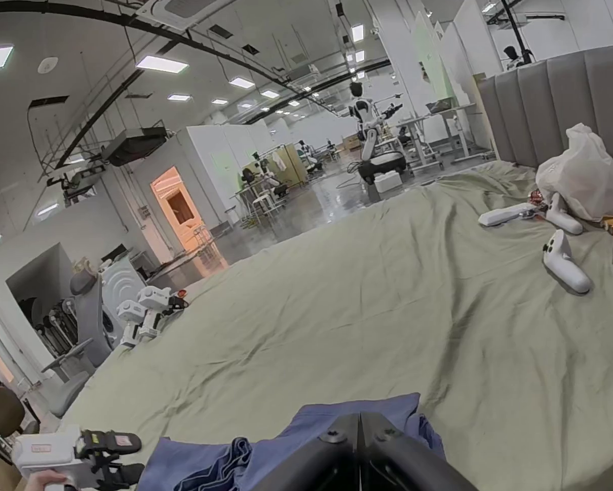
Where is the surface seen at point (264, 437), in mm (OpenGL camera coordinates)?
(-70, -263, -343)

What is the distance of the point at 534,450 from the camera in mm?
156

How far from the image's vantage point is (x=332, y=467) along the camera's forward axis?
2.52 inches

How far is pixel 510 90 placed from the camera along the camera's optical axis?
0.69 meters

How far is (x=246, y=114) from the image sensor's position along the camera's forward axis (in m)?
7.06

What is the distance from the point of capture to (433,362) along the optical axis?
32.4 centimetres

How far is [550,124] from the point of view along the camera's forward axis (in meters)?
0.55

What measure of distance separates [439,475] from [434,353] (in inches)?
13.00

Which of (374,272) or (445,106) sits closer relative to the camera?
(374,272)

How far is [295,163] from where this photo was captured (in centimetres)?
675.7

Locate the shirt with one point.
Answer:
[274,453]

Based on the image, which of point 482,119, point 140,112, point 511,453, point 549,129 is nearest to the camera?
point 511,453

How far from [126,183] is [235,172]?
10.108ft

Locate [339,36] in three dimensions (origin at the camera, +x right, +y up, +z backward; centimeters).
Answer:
(51.2, 515.7, -595.4)

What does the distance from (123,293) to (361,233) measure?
2.70 meters

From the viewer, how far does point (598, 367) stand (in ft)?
0.58

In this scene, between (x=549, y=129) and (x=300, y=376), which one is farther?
(x=549, y=129)

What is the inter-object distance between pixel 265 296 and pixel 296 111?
6877 mm
